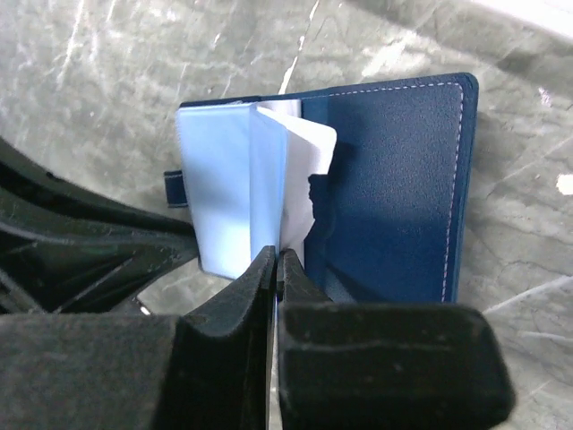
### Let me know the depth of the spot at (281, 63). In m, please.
0.162 m

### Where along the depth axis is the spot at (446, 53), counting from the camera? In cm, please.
12.5 cm

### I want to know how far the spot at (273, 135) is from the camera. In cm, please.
13.3 cm

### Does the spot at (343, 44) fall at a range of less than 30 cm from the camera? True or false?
true

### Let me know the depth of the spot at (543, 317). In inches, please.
5.0 in

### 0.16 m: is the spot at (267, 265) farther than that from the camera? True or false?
false

